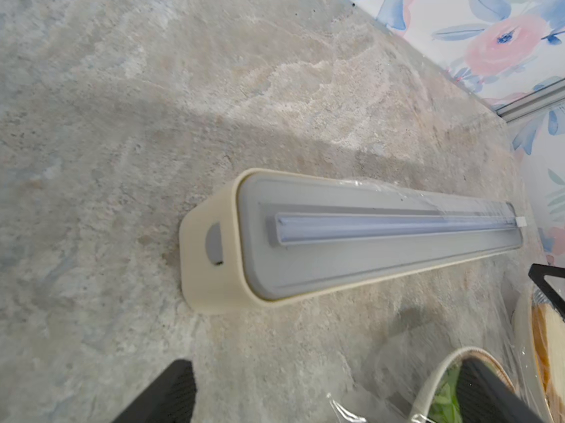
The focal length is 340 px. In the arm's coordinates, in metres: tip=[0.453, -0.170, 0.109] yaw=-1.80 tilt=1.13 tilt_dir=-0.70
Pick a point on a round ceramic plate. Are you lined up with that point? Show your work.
Round ceramic plate: pixel (437, 417)
Going straight down, the gripper lands at: (191, 367)
Error right in the picture: about 0.152 m
Error up in the picture: about -0.028 m
Picture right, in the arm's axes = (cos(yaw), sin(yaw)) = (cos(-1.80), sin(-1.80)) = (-0.227, -0.974)
Picture up, in the arm's axes = (-sin(yaw), cos(yaw)) = (0.974, -0.227)
Move = error right * picture right + error up * picture up = 0.152 * (-0.227, -0.974) + (-0.028) * (0.974, -0.227) = (-0.062, -0.142) m
New position = tip + move = (0.453, -0.170) + (-0.062, -0.142) = (0.391, -0.312) m
Distance to move = sqrt((-0.062)^2 + (-0.142)^2) = 0.155 m
Lined up (within 0.02 m)? 0.155 >= 0.02, so no
